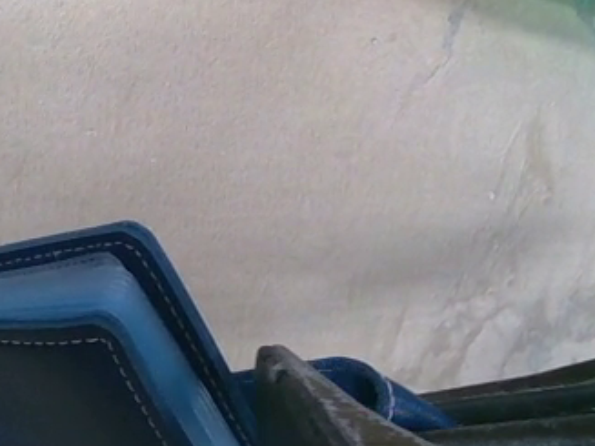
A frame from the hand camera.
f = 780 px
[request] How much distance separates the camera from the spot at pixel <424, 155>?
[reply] 10.9 inches
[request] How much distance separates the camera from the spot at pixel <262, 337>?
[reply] 9.5 inches
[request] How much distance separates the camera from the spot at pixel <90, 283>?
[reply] 5.4 inches
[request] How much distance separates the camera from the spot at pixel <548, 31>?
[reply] 12.1 inches
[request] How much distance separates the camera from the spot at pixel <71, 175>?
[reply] 7.6 inches
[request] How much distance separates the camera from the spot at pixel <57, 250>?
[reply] 6.1 inches
